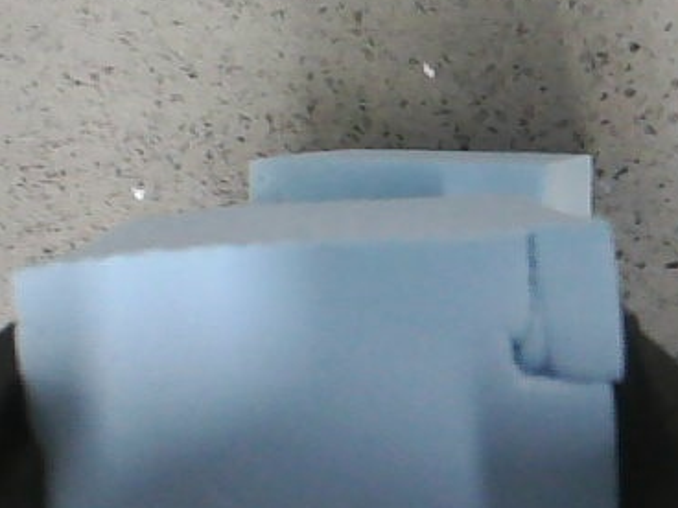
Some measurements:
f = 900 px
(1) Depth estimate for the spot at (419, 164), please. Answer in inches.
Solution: It's about 7.7 inches away.
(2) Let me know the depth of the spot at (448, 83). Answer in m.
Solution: Roughly 0.219 meters from the viewpoint.
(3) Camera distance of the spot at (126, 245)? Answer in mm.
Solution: Its depth is about 95 millimeters.
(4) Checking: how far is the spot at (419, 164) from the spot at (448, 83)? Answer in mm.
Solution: Somewhere around 33 millimeters.
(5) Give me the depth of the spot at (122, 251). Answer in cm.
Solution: The camera is 9.0 centimeters from the spot at (122, 251).
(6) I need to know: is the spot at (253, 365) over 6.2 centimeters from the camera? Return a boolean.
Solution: true
